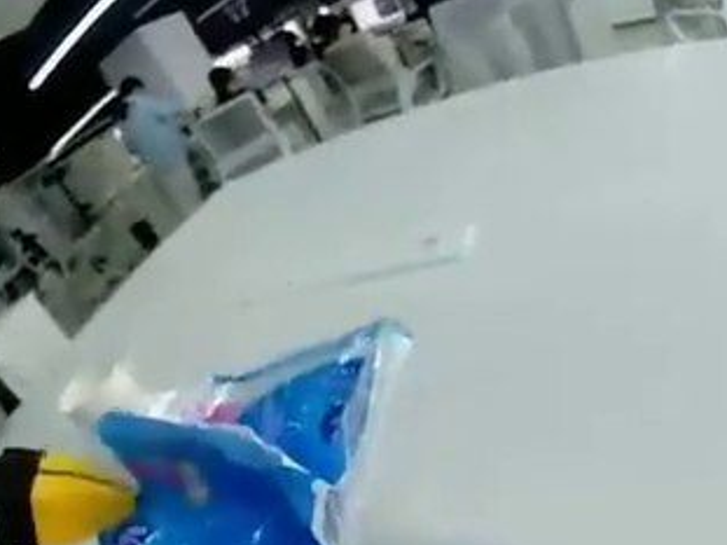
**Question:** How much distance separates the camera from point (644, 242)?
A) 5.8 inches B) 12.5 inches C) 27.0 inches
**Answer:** B

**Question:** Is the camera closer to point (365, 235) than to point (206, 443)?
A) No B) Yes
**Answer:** A

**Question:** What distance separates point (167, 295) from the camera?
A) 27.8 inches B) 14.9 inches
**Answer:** A

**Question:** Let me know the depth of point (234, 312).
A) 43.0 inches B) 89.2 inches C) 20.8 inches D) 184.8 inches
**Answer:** C

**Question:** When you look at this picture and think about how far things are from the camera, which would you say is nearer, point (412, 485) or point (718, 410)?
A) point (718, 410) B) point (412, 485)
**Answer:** A

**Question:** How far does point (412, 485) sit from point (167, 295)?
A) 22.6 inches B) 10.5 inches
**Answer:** A

